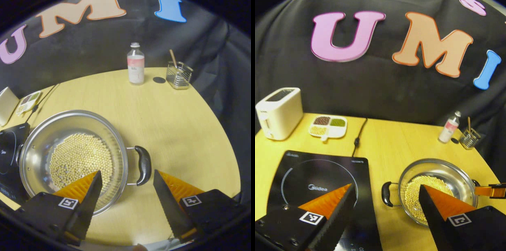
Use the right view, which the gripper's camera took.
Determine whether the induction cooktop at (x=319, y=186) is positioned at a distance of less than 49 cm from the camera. Yes.
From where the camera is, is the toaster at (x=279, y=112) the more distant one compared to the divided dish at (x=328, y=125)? No.
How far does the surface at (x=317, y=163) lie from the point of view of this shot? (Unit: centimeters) Looks like 32.4 cm.
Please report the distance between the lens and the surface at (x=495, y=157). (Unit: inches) Its depth is about 25.6 in.
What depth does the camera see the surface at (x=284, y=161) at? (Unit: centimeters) Estimated at 29.2 cm.
